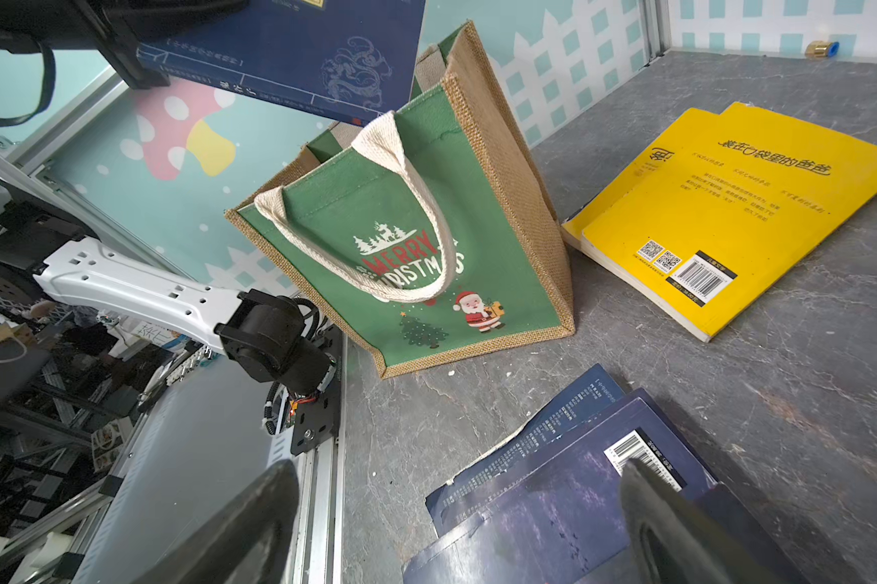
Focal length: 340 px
Q1. If the gripper pulled the yellow book at column 769, row 179 sideways toward itself, which way would the yellow book at column 769, row 179 slide, left or right, from the camera's view?
A1. left

Q2. Suppose a sheet of paper hides the photo's left half. Would most of the yellow book at column 769, row 179 be hidden?
A2. no

Q3. Measuring the gap starting at the gripper and ending at the top navy book at column 324, row 57, which direction would the ruler point, from the camera's view, right or left?
A3. left

